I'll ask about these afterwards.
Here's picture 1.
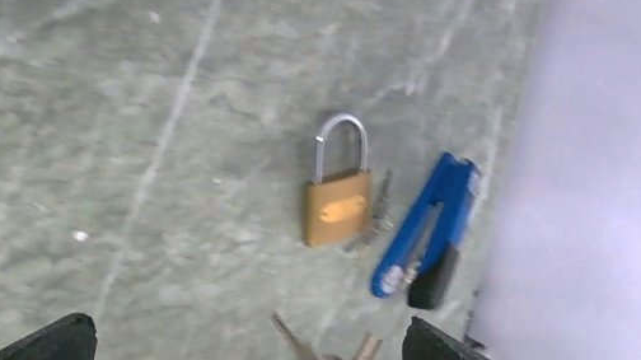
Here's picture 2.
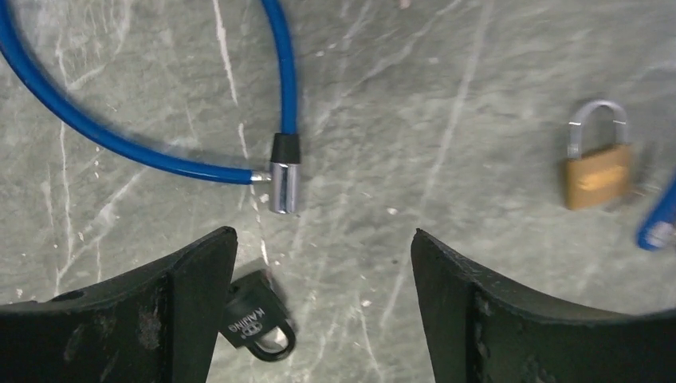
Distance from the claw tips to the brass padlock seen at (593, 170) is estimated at 30.4 centimeters.
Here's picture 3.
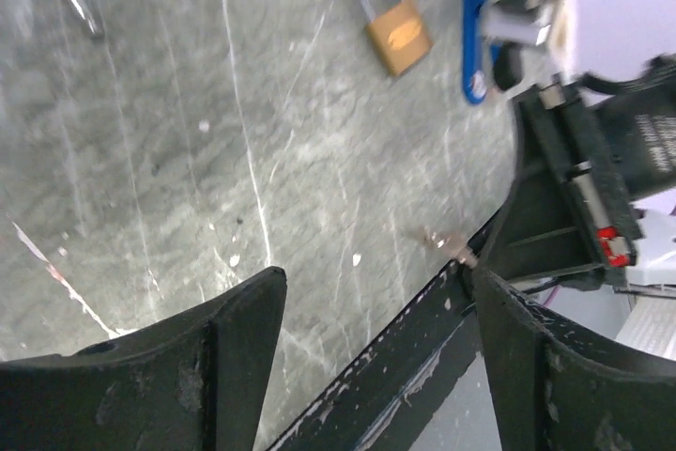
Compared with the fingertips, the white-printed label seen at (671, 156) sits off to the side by 13.4 centimeters to the right.
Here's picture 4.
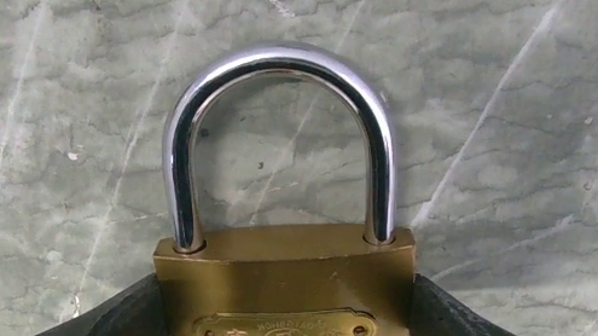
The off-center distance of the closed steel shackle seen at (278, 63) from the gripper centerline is 0.2 centimeters to the left.
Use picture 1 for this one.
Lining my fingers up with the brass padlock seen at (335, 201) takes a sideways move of 5.5 centimeters to the right.
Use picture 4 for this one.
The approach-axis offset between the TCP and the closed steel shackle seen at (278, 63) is 2.3 centimeters.
